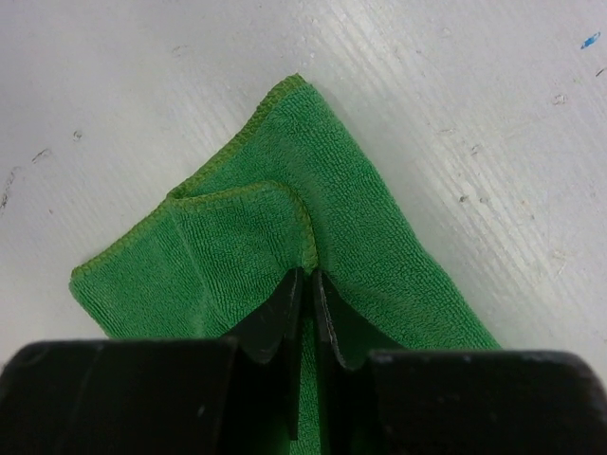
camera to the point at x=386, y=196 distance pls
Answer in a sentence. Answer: The z-distance from the camera to the point at x=386, y=196 is 14.5 centimetres.
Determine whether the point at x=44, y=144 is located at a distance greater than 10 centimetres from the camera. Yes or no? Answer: yes
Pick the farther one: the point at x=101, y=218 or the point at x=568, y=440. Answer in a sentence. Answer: Checking the point at x=101, y=218 against the point at x=568, y=440, the farther from the camera turns out to be the point at x=101, y=218.
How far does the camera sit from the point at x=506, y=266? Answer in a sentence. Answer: The point at x=506, y=266 appears at a camera distance of 14.0 centimetres.
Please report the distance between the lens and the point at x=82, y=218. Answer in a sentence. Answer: The point at x=82, y=218 sits 17.2 centimetres from the camera.
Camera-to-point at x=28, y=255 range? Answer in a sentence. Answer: The point at x=28, y=255 has a depth from the camera of 18.2 centimetres.
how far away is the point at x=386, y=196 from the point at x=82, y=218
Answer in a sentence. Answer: The Euclidean distance from the point at x=82, y=218 to the point at x=386, y=196 measures 13.8 centimetres.
